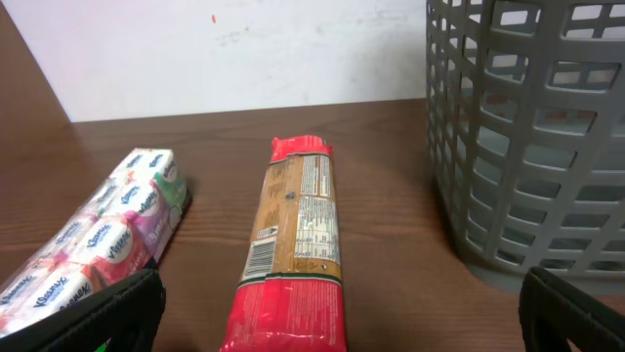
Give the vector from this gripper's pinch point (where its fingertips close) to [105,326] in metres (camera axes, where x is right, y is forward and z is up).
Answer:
(-0.047, -0.024, 0.000)

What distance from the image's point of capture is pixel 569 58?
14.4 centimetres

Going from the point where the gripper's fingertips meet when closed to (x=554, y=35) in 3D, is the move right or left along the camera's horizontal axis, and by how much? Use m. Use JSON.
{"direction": "right", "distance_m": 0.109}

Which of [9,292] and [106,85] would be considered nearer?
[9,292]

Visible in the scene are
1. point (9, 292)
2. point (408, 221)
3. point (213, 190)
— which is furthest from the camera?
point (213, 190)

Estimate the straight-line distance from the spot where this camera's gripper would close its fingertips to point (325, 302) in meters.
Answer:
0.160

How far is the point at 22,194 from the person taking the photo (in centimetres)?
45.5

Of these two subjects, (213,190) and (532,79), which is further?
(213,190)

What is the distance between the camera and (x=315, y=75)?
1.938 feet

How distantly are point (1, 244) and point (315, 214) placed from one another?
1.230 ft

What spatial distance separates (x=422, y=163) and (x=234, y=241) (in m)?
0.264

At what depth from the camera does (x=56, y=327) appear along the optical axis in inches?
2.37

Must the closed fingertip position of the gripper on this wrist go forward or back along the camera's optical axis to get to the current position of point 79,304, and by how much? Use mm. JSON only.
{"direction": "back", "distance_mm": 26}

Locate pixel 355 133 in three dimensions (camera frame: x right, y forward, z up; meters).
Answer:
(0.066, 0.518, 0.070)

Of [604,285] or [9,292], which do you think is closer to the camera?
[9,292]

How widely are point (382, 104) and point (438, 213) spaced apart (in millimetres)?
311

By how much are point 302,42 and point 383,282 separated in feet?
1.436

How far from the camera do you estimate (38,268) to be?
235 mm

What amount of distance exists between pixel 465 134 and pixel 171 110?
23.25 inches

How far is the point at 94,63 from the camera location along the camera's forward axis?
0.598m

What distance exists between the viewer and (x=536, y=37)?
148 millimetres

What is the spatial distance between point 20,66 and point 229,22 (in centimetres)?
39.6

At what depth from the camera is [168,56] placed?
58.3cm

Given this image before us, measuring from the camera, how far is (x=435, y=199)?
1.212 feet

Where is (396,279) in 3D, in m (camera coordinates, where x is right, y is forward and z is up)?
(0.074, 0.286, -0.093)

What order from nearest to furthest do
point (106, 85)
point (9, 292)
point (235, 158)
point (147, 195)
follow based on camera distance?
point (9, 292), point (147, 195), point (235, 158), point (106, 85)

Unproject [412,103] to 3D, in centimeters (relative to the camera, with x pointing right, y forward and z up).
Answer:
(18.2, 59.3, 13.7)
